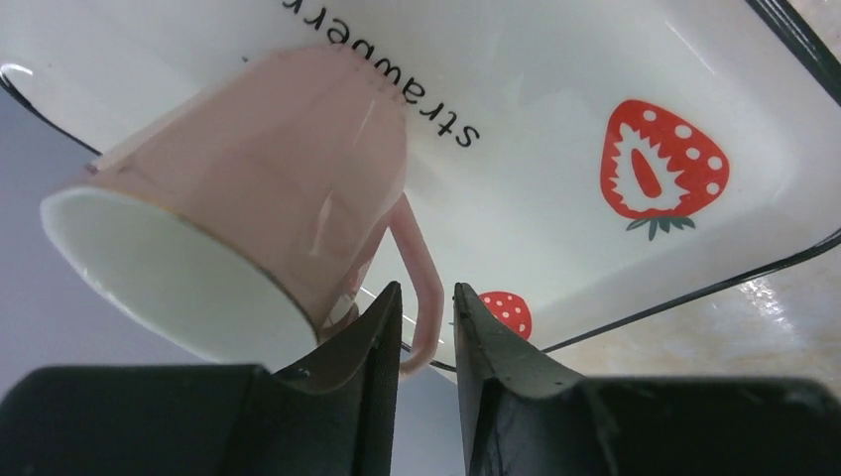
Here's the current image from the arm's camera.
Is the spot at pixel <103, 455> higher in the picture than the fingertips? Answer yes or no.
no
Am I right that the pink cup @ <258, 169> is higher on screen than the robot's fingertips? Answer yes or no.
yes
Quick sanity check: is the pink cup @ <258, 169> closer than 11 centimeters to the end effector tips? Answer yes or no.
yes
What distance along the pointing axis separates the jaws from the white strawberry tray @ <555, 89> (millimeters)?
66 millimeters
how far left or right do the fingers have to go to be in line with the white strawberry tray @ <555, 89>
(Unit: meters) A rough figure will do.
0.05 meters to the right
